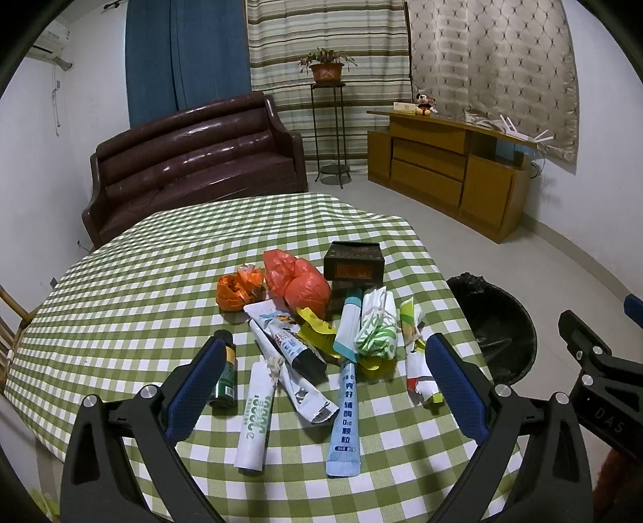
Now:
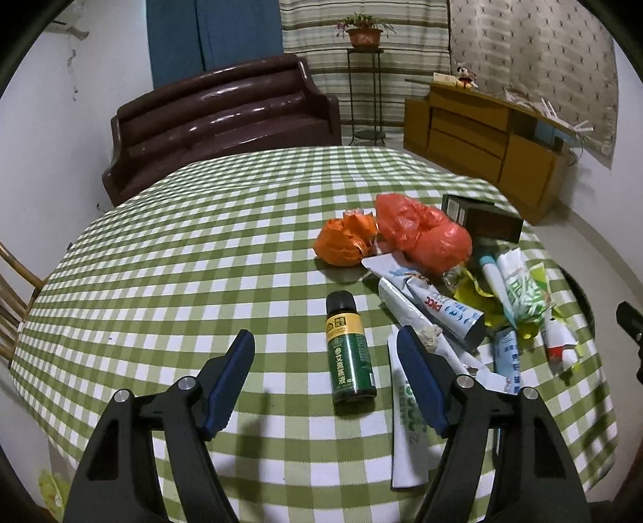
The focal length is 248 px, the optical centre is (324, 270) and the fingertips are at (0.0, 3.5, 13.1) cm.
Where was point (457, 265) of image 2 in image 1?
[310, 308]
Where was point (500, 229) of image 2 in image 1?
[361, 272]
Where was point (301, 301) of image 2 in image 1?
[204, 336]
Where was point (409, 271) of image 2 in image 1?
[282, 313]
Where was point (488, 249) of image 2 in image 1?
[358, 289]
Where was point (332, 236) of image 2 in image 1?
[221, 290]
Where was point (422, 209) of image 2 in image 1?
[291, 262]
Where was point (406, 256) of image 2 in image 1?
[284, 301]
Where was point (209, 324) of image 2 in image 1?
[148, 351]
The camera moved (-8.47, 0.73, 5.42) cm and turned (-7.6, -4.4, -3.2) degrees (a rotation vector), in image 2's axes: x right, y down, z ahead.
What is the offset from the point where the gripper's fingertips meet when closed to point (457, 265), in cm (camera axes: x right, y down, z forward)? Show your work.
In image 1: (310, 308)
Lens distortion: too large to triangulate
Depth by eye: about 14.8 cm
Right of the camera: about 8.8 cm
Down from the camera: about -0.3 cm
Offset = (right, down, depth) - fingertips = (8.8, -0.3, 14.8) - (0.0, 3.5, 13.1) = (8.8, -3.8, 1.7) cm
If I closed now, would that point be between the fingertips? no
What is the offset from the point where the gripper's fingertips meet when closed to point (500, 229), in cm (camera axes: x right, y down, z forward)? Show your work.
In image 1: (361, 272)
Lens distortion: too large to triangulate
Depth by eye: about 14.7 cm
Right of the camera: about 12.9 cm
Down from the camera: about -3.0 cm
Offset = (right, down, depth) - fingertips = (12.9, -3.0, 14.7) - (0.0, 3.5, 13.1) = (12.9, -6.5, 1.6) cm
If I closed now, would that point be between the fingertips? no
